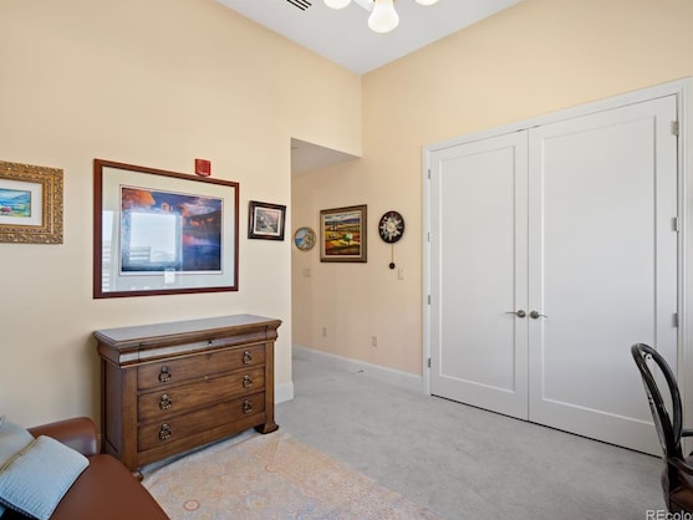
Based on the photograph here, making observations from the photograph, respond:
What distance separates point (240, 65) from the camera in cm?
334

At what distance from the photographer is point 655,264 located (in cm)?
277

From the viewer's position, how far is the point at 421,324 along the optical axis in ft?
13.2

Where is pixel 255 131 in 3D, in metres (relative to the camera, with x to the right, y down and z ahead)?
(-0.85, -1.19, 3.46)

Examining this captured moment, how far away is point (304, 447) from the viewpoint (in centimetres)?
273

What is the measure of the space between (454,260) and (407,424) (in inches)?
62.5

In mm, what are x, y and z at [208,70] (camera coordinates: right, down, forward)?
(-1162, -1588, 3109)

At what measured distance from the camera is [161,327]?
2615 mm

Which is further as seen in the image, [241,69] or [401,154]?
[401,154]

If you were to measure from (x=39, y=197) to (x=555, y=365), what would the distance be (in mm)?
3947

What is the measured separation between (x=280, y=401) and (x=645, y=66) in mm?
3962

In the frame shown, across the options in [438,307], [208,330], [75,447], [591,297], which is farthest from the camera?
[438,307]

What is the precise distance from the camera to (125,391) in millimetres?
2184

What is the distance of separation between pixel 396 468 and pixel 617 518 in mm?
1183

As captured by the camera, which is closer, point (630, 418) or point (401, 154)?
point (630, 418)

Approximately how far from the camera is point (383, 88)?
4.33 meters

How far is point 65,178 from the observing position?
2.36m

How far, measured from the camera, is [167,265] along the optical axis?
2.84 m

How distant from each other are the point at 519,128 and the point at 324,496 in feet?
10.5

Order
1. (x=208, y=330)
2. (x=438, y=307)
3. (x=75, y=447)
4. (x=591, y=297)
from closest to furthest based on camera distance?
(x=75, y=447)
(x=208, y=330)
(x=591, y=297)
(x=438, y=307)

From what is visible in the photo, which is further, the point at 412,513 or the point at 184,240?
the point at 184,240

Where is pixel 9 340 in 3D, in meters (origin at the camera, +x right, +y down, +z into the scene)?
(-2.02, 0.48, 2.16)

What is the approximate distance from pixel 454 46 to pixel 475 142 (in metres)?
1.00
